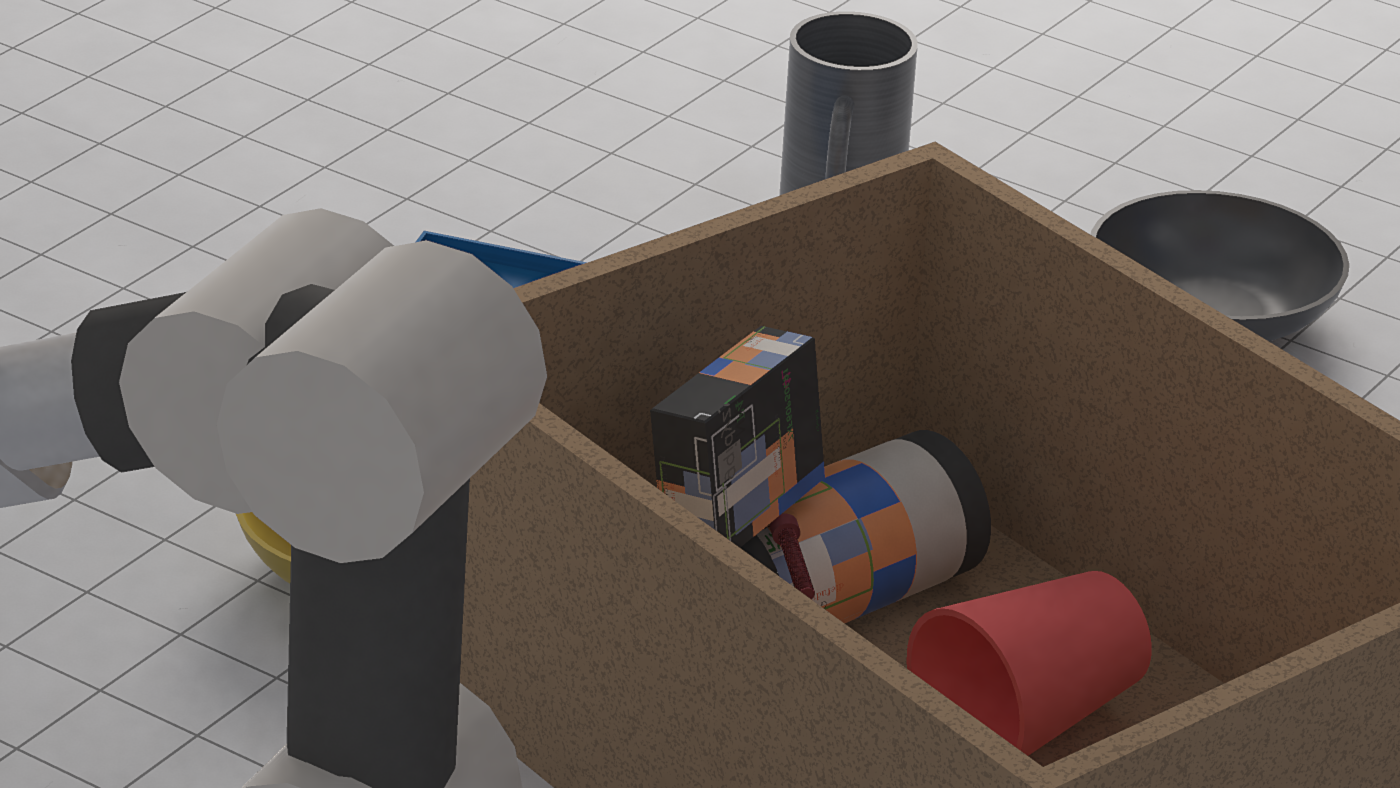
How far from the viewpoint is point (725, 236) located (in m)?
1.958

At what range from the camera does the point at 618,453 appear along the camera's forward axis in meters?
1.976

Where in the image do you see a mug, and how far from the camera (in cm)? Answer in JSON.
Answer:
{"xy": [846, 95], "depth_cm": 224.5}

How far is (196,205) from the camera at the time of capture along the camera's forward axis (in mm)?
2300

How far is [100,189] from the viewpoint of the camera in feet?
7.576

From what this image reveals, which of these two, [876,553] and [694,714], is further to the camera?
[876,553]

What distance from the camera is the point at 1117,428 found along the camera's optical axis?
1.976 metres

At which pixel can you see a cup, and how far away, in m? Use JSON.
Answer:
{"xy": [1034, 654], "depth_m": 1.869}

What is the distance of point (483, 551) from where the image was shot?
1.873m

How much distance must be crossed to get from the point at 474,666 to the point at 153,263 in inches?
16.73

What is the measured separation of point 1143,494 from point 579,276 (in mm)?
273

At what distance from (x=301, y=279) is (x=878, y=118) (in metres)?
0.688

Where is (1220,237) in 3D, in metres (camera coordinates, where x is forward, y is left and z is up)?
(2.291, -0.268, 0.081)

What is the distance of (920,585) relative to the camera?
199.0cm

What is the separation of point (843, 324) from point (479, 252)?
0.942 ft

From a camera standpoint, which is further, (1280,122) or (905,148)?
(1280,122)

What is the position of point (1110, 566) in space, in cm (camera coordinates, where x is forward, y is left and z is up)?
(201.0, -18.6, -7.8)

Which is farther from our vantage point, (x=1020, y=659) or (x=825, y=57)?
(x=825, y=57)

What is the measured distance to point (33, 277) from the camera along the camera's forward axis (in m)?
2.229
